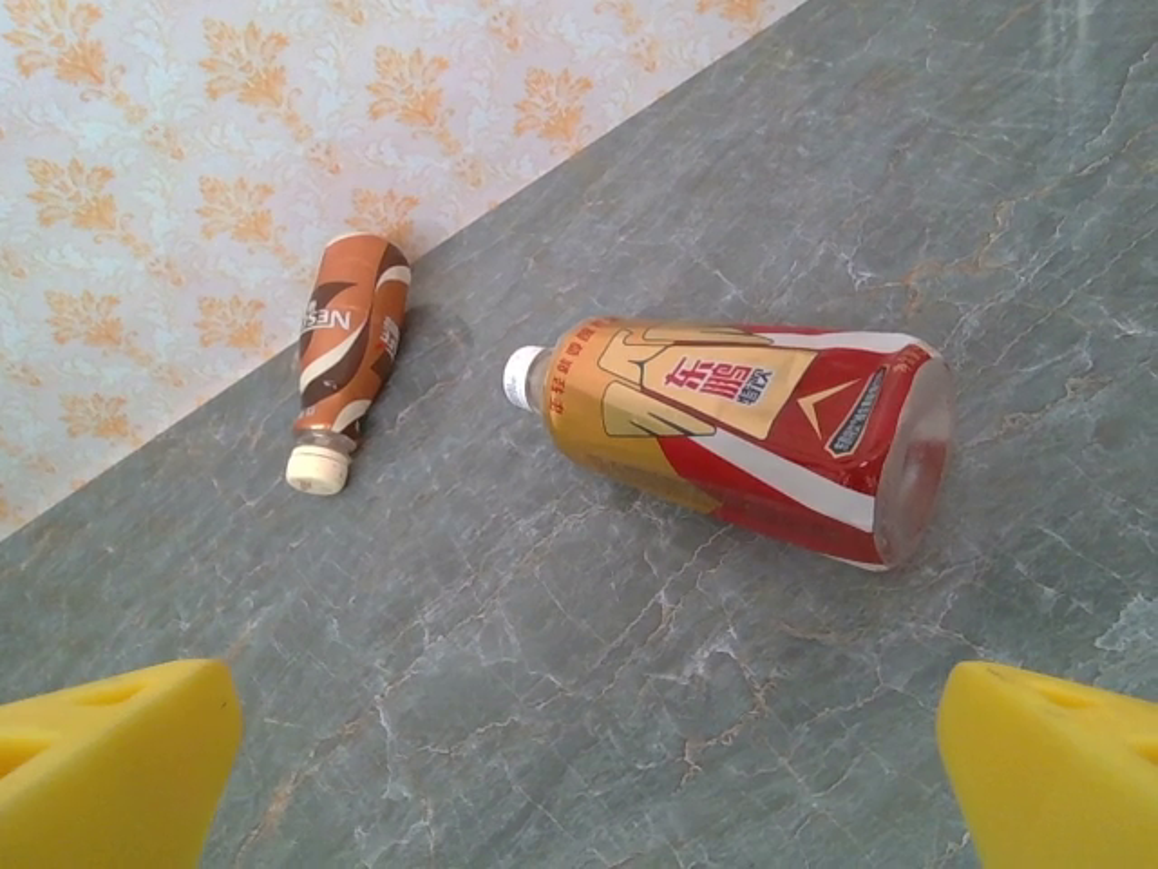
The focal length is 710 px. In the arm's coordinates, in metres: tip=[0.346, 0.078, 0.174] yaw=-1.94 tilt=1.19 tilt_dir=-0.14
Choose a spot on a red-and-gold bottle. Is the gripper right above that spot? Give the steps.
Red-and-gold bottle: at (742, 435)
Where the gripper would land: (858, 850)
Gap right in the image ~ 0.002 m
Gap up in the image ~ 0.105 m
Image right, in the arm's axes = (cos(yaw), sin(yaw)) = (cos(-1.94), sin(-1.94)) = (-0.361, -0.933)
Image up, in the arm's axes = (-sin(yaw), cos(yaw)) = (0.933, -0.361)
Move = gap right * image right + gap up * image up = 0.002 * (-0.361, -0.933) + 0.105 * (0.933, -0.361) = (0.097, -0.040) m
Target = tip + move = (0.346, 0.078) + (0.097, -0.040) = (0.443, 0.038) m
Length of the move = sqrt(0.097**2 + (-0.040)**2) = 0.105 m
Lined up (within 0.02 m)? 0.105 >= 0.02, so no
